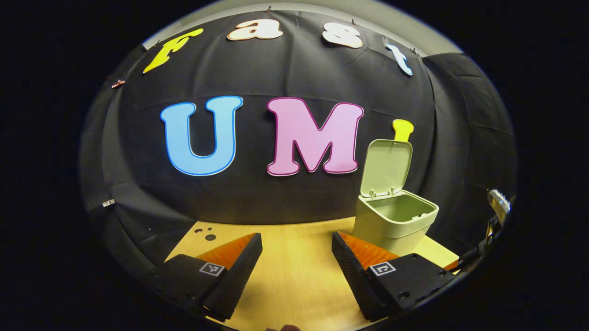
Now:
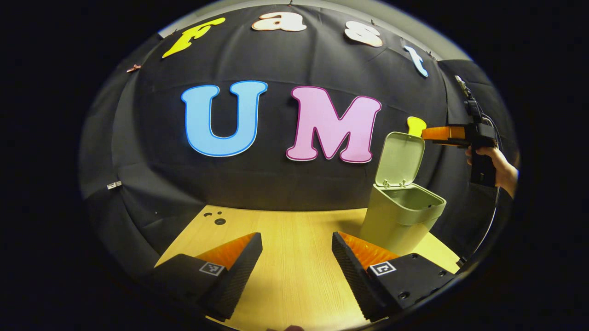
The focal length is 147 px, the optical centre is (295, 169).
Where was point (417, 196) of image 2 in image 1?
[408, 203]
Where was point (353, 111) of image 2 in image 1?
[333, 119]
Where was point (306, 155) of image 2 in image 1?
[288, 169]
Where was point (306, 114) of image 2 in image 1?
[284, 127]
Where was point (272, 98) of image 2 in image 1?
[249, 112]
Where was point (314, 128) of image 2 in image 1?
[294, 141]
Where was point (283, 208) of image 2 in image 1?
[271, 222]
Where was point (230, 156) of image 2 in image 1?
[211, 175]
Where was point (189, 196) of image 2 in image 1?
[179, 213]
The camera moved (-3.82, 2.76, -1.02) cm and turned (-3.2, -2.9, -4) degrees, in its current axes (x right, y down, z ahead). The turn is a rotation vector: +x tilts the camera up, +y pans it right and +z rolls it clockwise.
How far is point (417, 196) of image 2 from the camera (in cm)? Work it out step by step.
In image 1: (408, 203)
Lens distortion: too large to triangulate
Estimated depth ≈ 37.6 cm
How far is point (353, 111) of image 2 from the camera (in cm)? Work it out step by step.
In image 1: (333, 119)
Lens distortion: too large to triangulate
Estimated depth ≈ 47.1 cm
